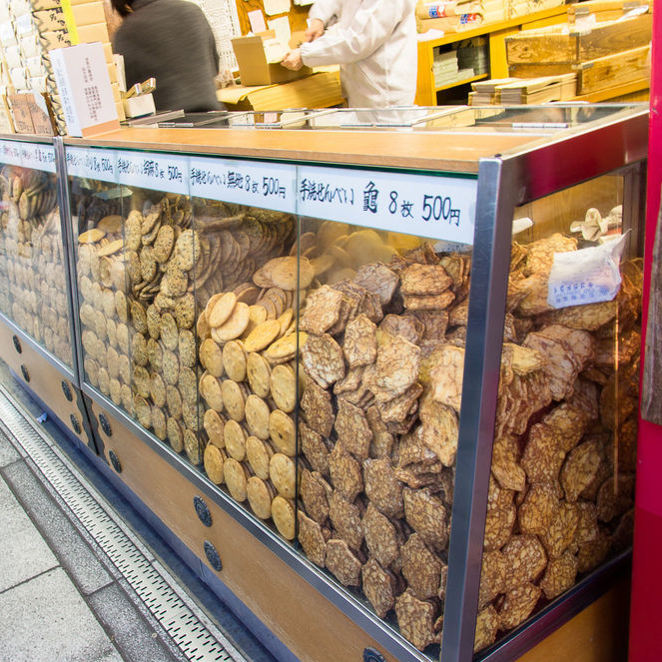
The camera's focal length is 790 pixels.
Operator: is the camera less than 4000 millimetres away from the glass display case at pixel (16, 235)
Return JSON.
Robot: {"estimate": true}
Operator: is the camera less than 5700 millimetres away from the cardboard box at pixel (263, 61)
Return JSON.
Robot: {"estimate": true}
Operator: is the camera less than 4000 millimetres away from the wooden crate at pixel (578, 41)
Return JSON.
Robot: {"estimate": true}
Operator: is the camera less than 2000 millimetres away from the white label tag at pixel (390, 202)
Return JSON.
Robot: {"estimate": true}
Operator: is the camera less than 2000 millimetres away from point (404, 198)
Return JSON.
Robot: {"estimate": true}
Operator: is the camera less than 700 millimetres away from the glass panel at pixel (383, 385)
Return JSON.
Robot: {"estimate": false}
